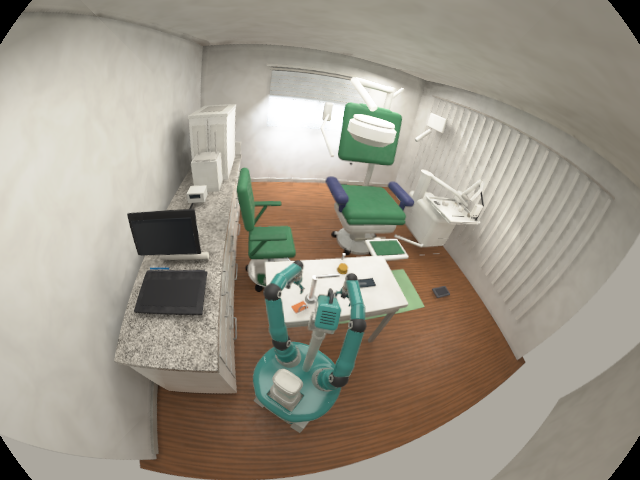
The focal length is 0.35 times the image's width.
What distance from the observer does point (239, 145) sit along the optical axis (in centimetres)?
335.2

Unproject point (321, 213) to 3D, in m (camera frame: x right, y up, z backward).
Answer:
(0.028, 0.487, -4.134)

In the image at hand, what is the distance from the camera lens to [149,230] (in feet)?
4.060

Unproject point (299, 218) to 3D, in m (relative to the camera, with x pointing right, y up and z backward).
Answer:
(-0.357, 0.374, -3.910)

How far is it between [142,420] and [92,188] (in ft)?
6.148

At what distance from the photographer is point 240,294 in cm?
255.8

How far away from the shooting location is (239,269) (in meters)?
2.845

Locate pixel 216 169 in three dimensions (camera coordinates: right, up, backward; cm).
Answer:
(-119.2, 81.2, -233.0)

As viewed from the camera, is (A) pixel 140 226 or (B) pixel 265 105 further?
(B) pixel 265 105

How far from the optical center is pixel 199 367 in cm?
106.3

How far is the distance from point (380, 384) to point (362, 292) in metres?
1.106

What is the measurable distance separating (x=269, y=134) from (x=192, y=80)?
1.891 metres

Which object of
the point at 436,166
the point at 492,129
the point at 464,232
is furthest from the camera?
the point at 436,166

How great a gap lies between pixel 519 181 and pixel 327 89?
12.065 ft

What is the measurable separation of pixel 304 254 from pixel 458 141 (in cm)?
342.2

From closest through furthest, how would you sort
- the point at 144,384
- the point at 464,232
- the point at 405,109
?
the point at 144,384
the point at 464,232
the point at 405,109

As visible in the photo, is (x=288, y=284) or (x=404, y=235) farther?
(x=404, y=235)

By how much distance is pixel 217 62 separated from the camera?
9.401 feet

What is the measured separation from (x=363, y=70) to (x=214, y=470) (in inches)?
240.72

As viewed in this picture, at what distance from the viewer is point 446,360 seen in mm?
2197

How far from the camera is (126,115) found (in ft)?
3.899

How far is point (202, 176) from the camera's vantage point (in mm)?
2335

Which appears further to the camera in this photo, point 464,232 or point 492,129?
point 464,232
